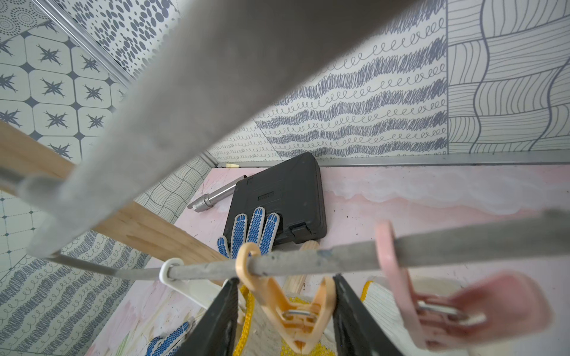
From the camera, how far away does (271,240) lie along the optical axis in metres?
0.390

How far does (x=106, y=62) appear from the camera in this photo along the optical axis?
612 mm

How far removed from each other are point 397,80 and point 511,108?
154 millimetres

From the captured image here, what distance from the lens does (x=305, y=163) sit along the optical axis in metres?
0.451

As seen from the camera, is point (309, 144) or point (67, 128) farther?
point (67, 128)

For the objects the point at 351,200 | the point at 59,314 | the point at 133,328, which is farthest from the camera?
the point at 59,314

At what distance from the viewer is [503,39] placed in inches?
9.20

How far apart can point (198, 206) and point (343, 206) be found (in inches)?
18.36

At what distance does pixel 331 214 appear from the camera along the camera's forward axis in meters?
0.413

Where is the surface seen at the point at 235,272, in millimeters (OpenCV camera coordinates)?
(-21, 41, 89)

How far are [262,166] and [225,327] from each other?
61.2 cm

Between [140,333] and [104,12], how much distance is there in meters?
0.740

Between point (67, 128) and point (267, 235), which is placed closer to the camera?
point (267, 235)

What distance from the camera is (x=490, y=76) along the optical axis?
26.4 cm

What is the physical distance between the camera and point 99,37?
0.564m

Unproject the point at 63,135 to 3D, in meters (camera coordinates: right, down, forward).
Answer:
(-0.611, -0.099, 0.555)

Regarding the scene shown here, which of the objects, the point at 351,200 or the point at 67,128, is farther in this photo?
the point at 67,128

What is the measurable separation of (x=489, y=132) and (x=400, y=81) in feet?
0.534

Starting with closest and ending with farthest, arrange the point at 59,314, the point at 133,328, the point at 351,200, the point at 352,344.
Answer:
the point at 352,344, the point at 351,200, the point at 133,328, the point at 59,314

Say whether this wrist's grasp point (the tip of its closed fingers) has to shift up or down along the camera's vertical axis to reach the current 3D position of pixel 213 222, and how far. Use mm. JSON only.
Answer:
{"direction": "down", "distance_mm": 89}

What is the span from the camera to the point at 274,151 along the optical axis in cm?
61.7

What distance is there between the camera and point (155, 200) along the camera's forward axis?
73.0 cm

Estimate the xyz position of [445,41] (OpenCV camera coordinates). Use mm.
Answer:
(211, -160, 257)

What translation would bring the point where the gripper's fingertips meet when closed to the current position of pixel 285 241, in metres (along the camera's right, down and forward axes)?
(0.006, 0.073, 0.299)

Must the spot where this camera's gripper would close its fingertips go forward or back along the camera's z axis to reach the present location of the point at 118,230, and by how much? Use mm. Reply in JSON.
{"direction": "forward", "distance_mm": 49}

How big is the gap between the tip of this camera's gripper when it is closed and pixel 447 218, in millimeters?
326

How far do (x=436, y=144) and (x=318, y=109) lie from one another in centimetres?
22.9
